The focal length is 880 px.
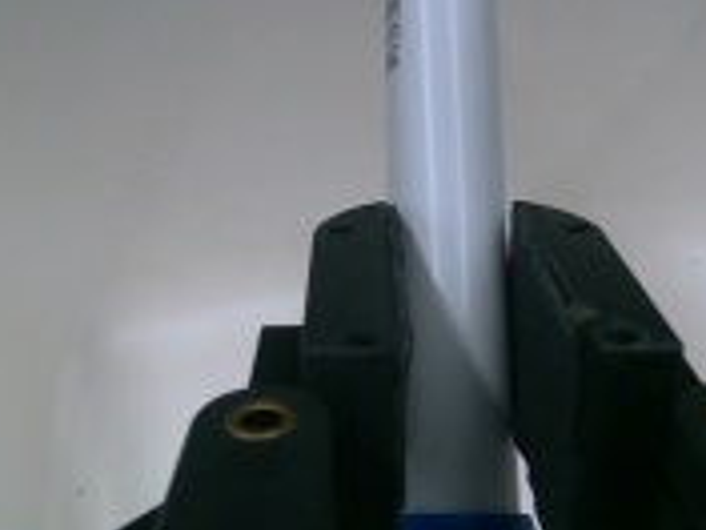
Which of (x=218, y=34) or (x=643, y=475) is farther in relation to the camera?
(x=218, y=34)

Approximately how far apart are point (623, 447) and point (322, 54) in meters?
0.17

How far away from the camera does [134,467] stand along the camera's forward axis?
10.78 inches

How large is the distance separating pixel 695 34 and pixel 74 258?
19.0cm

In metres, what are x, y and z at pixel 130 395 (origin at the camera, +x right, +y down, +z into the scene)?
(-0.071, 0.042, 0.285)

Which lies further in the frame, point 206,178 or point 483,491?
point 206,178

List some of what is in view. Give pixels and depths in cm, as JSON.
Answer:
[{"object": "blue-capped marker", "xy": [447, 154], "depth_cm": 9.1}]

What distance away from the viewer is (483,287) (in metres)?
0.09

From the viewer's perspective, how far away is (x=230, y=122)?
236mm

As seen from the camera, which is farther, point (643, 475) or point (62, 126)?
point (62, 126)

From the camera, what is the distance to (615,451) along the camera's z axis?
0.233ft

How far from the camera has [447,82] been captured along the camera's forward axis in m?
0.09

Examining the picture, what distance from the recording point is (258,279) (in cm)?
28.8

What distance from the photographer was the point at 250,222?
0.27m

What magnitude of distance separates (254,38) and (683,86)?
0.12 m

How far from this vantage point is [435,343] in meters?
0.09

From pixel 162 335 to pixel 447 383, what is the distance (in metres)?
0.22

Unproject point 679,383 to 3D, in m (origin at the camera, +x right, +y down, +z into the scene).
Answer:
(0.026, 0.009, 0.070)
